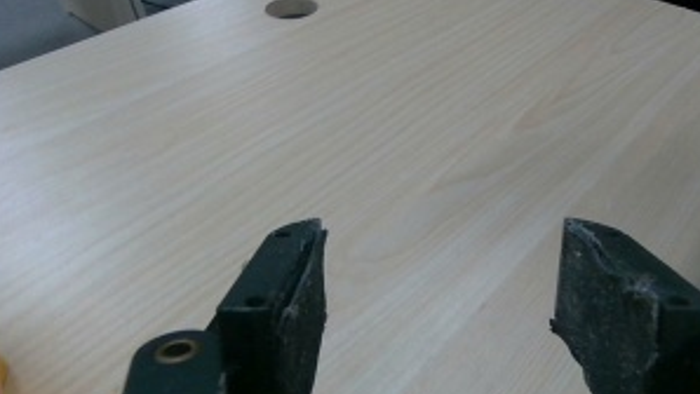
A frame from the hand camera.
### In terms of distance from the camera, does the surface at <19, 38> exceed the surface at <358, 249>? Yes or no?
Yes

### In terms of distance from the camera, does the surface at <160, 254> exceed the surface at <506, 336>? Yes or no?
Yes

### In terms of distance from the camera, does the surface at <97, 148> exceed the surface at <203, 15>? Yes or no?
No

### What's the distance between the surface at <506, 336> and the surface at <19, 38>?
Approx. 88.6 inches

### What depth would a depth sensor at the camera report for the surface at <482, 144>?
Approx. 13.3 inches

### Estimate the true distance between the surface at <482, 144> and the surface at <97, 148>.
Approx. 9.9 inches

